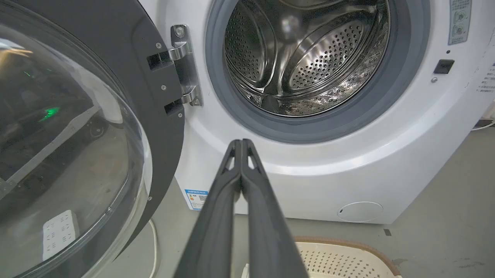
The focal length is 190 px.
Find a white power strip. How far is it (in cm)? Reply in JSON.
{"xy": [60, 229], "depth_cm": 25.3}
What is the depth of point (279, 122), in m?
0.45
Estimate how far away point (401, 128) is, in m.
0.35
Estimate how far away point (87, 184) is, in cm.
27.1
